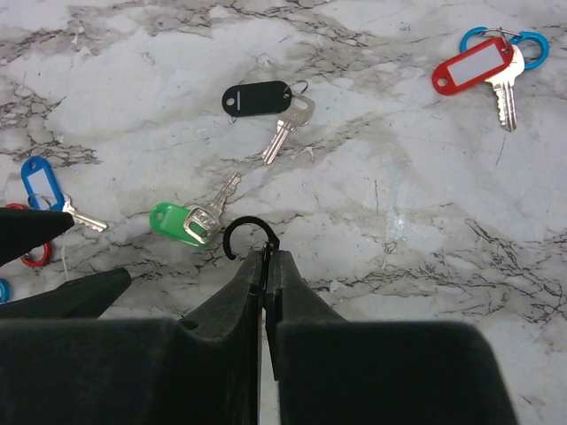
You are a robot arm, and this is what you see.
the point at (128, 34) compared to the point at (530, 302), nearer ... The point at (530, 302)
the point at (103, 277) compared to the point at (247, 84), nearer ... The point at (103, 277)
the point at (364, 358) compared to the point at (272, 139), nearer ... The point at (364, 358)
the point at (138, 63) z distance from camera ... 0.252 m
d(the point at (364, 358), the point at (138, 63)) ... 0.277 m
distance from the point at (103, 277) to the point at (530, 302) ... 0.247 m
